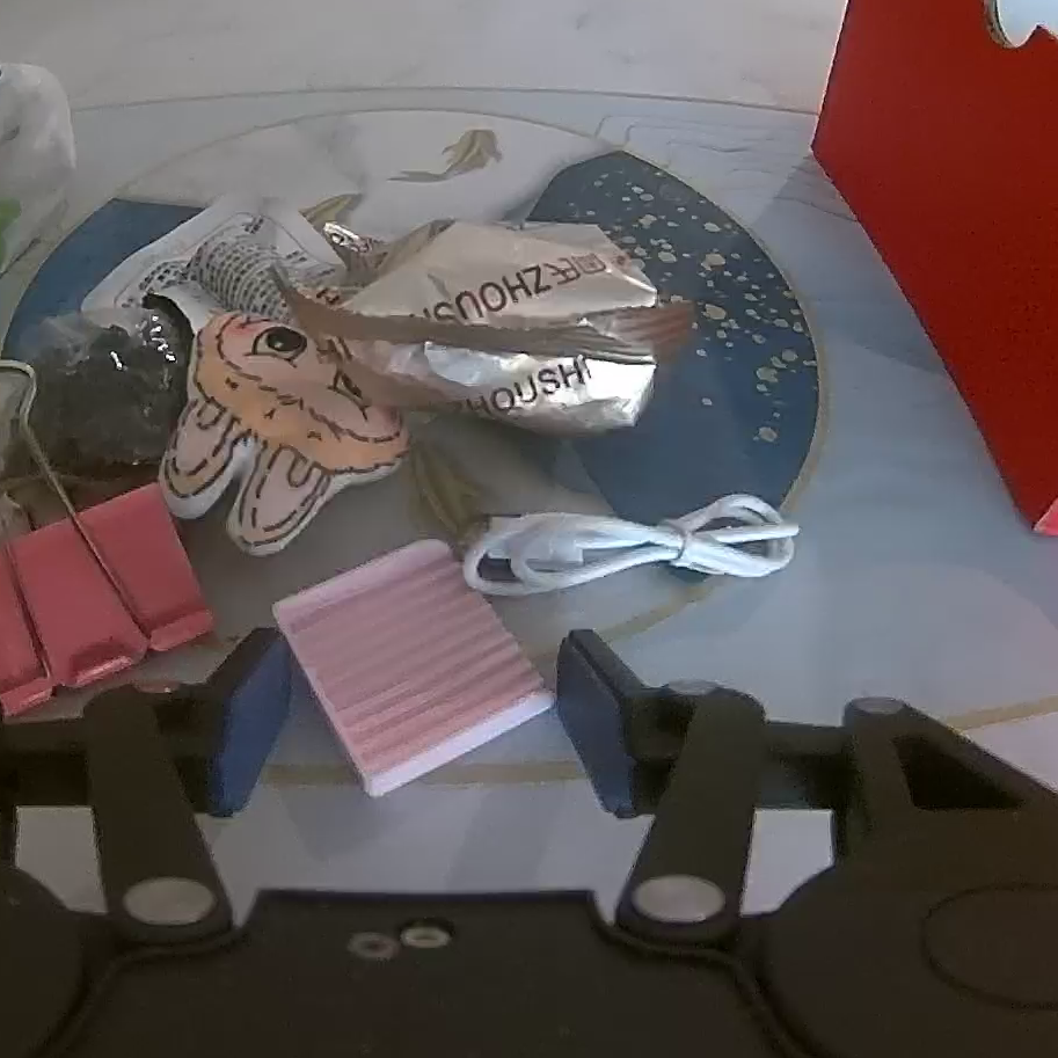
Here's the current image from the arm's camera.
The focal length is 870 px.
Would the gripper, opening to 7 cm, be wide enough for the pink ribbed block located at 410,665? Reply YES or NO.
YES
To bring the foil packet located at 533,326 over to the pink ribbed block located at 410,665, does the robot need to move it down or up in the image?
down
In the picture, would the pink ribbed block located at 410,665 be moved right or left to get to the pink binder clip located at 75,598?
left
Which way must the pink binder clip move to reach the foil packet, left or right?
right
